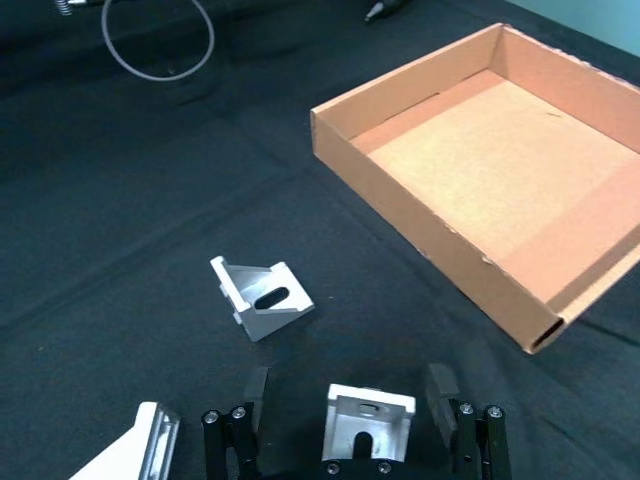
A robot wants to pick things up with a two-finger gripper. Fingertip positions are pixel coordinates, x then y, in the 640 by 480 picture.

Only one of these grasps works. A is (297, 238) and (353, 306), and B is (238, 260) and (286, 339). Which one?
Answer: B

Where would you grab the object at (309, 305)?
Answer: [[235, 248], [282, 362]]

